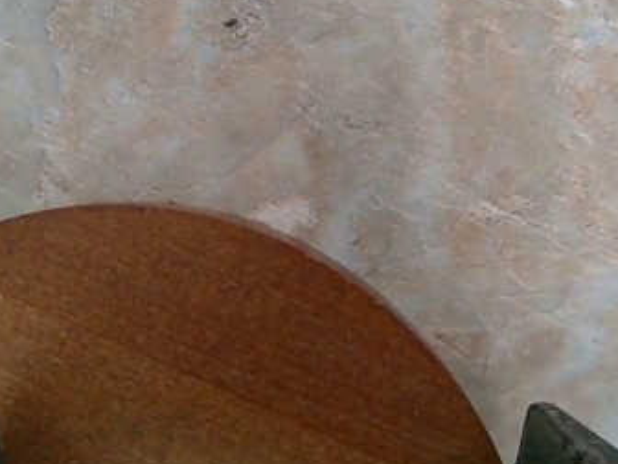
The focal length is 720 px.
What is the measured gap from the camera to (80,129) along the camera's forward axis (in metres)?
0.104

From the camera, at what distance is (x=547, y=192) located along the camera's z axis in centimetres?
10.4

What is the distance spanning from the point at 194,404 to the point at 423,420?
3.0 centimetres

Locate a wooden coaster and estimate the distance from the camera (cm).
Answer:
(159,380), 9.5 cm

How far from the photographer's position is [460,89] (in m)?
0.103

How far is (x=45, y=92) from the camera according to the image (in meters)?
0.103

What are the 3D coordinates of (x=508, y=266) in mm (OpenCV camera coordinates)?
(28, 5, 105)

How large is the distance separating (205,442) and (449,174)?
0.164ft

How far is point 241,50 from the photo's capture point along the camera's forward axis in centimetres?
10.2

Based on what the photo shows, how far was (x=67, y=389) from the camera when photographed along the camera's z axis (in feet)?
0.313

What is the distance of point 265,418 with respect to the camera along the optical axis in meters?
0.095

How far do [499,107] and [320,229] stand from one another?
0.030m

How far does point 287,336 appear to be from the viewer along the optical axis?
94 mm

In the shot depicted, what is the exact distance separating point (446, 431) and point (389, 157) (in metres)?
0.038

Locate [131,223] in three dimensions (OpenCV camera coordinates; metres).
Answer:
(-0.023, -0.001, 0.093)
